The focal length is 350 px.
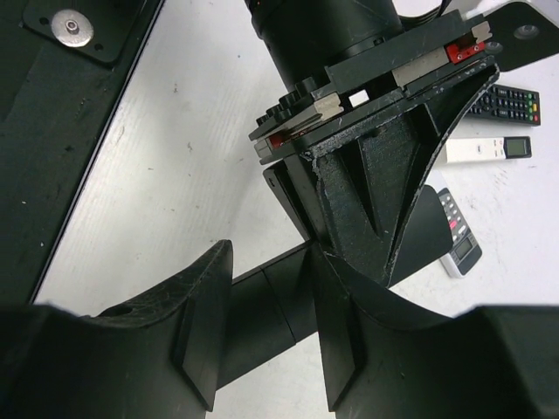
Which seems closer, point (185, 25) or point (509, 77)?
point (185, 25)

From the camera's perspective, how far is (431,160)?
5.73 inches

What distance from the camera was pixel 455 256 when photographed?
0.403m

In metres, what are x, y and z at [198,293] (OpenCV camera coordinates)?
(-0.020, 0.022, 0.089)

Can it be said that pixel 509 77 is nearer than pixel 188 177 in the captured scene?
No

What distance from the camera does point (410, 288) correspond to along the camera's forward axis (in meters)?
0.397

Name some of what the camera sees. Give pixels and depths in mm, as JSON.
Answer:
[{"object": "remote", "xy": [461, 236], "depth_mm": 407}]

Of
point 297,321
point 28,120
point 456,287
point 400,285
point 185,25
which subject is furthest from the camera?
point 456,287

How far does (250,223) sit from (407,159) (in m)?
0.200

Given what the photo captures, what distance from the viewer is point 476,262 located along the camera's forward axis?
0.415 m

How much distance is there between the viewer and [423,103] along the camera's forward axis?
0.446 ft

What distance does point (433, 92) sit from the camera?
136 millimetres

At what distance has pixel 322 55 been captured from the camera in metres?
0.136

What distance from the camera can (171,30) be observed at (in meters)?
0.305

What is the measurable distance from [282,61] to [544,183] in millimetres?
517

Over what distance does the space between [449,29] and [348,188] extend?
2.88 inches

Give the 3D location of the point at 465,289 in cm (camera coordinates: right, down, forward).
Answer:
(23.6, 10.2, 42.9)

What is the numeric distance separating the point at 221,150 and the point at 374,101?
210 mm
